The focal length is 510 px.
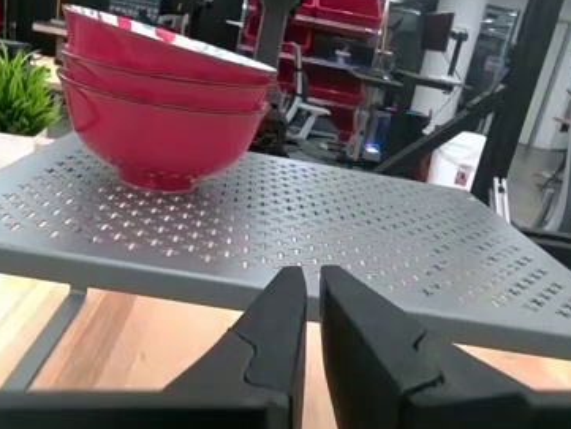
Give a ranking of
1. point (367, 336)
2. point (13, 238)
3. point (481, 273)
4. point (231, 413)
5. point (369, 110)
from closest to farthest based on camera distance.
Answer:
1. point (231, 413)
2. point (367, 336)
3. point (13, 238)
4. point (481, 273)
5. point (369, 110)

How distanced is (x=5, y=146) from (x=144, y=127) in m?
0.491

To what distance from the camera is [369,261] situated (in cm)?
24.6

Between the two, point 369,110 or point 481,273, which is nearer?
point 481,273

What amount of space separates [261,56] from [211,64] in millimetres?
594

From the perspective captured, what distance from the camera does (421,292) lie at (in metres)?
0.227

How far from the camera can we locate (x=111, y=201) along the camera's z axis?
25.2 centimetres

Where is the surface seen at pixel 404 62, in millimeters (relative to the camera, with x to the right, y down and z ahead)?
(824, -1061, 3577)

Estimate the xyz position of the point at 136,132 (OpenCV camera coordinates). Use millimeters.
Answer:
(-71, -39, 242)

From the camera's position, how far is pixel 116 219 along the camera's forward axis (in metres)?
0.235

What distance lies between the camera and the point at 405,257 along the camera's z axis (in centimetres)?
26.2

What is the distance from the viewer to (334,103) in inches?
142.79

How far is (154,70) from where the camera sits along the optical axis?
0.742ft

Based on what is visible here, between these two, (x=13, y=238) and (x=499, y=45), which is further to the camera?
(x=499, y=45)

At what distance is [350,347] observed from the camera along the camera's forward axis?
0.082 m

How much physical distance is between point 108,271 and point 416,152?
2.062ft

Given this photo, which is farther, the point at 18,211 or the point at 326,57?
the point at 326,57

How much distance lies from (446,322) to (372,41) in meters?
3.606

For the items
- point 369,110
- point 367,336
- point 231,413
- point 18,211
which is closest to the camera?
point 231,413

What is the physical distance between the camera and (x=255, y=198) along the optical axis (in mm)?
303

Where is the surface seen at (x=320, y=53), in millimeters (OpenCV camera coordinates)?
(245, -1154, 3647)

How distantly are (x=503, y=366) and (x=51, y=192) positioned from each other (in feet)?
1.388

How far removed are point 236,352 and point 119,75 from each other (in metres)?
0.192
